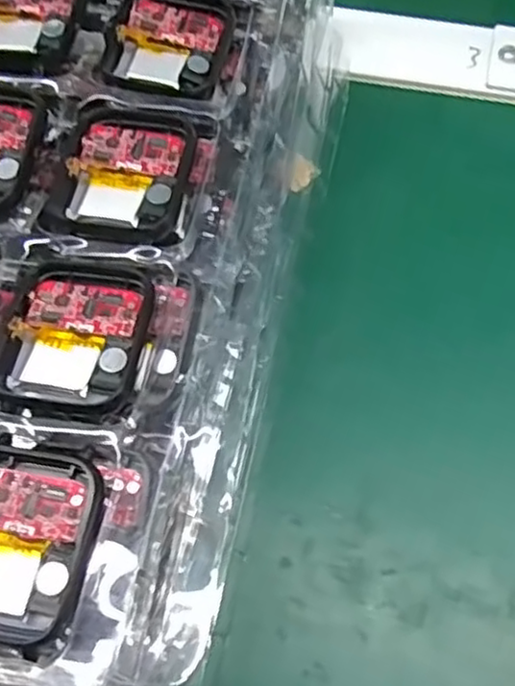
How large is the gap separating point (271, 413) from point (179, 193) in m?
0.08

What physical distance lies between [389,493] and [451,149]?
151 millimetres

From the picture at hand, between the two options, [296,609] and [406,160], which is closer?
[296,609]

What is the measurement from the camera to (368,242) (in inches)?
10.55

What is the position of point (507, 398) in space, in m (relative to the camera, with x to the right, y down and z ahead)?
(0.088, 0.020, 0.238)

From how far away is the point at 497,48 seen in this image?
313 mm

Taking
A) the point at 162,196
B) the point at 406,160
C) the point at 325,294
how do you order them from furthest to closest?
the point at 406,160
the point at 325,294
the point at 162,196

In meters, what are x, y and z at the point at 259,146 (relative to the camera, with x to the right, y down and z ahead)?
(0.001, -0.064, 0.229)

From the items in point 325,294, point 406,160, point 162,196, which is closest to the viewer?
point 162,196

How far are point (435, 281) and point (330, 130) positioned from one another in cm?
8.4

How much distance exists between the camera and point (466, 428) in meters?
0.23

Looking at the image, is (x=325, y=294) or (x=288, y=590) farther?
(x=325, y=294)

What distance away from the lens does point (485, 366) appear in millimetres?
243

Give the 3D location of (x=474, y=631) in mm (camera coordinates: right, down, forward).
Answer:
(68, 91, 209)

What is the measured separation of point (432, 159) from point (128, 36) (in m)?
0.13

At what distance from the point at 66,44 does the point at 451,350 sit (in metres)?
0.17

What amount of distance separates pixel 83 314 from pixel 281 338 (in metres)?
0.08

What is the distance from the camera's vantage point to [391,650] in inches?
8.16

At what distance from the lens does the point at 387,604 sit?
0.698 ft

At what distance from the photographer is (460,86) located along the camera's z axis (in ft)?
1.02

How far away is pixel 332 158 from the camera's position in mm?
290

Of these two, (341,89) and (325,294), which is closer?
(325,294)

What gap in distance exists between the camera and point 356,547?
0.22m
